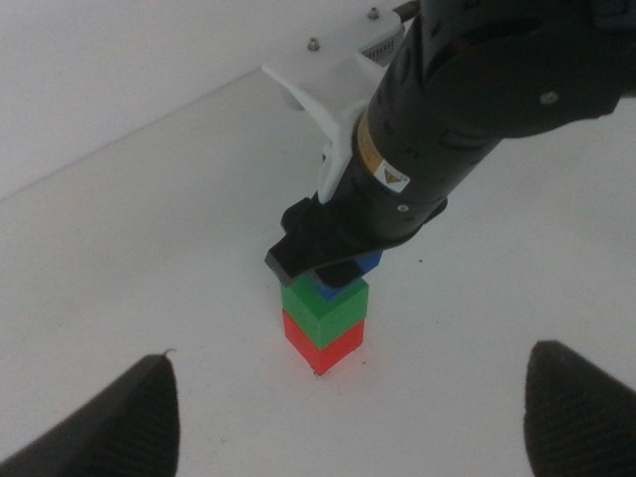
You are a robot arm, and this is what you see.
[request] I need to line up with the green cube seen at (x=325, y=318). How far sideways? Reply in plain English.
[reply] To line the gripper up with the green cube seen at (x=325, y=318), it needs to move 9 mm to the left.
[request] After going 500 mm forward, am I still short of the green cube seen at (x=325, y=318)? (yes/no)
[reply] No
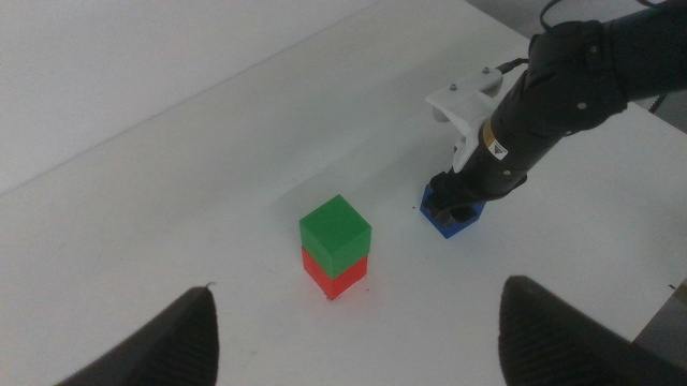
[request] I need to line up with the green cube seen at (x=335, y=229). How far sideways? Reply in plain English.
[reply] To line the gripper up with the green cube seen at (x=335, y=229), it needs to move 11 mm to the left.
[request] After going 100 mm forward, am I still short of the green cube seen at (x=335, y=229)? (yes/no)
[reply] Yes
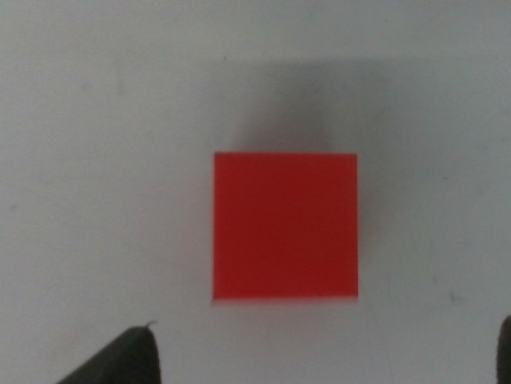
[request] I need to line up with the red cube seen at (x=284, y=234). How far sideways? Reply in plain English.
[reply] To line the gripper up with the red cube seen at (x=284, y=234), it needs to move 13 mm to the left.
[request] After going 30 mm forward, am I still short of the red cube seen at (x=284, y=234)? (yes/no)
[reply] Yes
